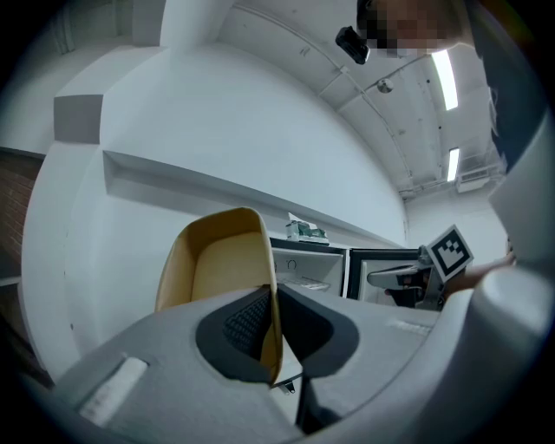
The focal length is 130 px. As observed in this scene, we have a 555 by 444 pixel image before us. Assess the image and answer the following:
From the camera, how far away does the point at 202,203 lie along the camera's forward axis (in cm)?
59.3

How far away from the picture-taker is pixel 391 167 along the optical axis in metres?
2.278

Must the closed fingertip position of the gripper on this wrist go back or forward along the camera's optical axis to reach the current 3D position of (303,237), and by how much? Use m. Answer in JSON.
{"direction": "forward", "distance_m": 0.307}

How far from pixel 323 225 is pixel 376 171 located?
1.725 meters

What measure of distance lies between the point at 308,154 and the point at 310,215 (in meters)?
0.425

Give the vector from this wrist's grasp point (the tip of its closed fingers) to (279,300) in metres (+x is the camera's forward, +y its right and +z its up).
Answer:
(-0.012, -0.006, -0.013)

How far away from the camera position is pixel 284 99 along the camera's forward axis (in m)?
0.838

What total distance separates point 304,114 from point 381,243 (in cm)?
198.9

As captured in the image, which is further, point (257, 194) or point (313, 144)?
point (313, 144)

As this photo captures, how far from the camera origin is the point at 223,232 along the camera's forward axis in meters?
0.177

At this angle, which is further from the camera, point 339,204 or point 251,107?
point 339,204

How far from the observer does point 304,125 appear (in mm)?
902

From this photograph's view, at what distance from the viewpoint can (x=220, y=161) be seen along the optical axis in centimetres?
51.8

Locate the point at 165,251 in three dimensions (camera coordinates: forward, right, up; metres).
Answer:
(0.474, -0.500, -0.143)

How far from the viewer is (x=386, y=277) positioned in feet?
0.632

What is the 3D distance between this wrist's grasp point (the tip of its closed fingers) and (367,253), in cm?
39.5

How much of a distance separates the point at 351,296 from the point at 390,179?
3.314 m

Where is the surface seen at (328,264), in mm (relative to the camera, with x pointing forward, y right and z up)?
(466, 197, -172)

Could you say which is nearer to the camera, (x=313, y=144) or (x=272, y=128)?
(x=272, y=128)

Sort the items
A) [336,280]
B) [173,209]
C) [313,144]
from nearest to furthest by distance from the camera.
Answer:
[336,280]
[173,209]
[313,144]

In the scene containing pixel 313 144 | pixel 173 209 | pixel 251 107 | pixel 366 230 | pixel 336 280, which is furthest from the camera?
pixel 366 230

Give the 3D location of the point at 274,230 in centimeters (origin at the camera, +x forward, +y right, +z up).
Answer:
(77.4, -1.3, -6.1)

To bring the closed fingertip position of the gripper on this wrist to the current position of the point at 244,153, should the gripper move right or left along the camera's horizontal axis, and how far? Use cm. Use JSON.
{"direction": "left", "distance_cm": 16.1}

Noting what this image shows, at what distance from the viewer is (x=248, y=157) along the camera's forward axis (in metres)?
0.590

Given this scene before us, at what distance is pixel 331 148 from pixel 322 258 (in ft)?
3.381

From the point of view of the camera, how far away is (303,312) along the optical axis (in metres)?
0.073

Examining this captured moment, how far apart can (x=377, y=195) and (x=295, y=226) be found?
5.875ft
